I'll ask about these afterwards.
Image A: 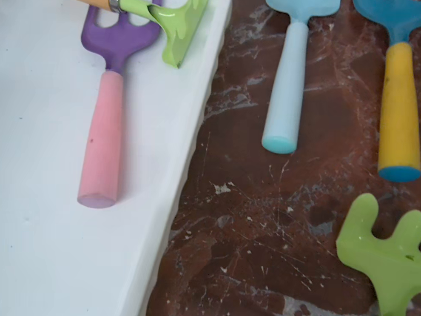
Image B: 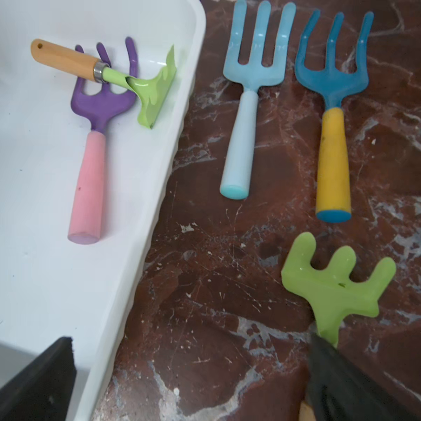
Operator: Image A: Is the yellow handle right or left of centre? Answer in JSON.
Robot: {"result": "right"}
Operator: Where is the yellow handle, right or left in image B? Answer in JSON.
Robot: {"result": "right"}
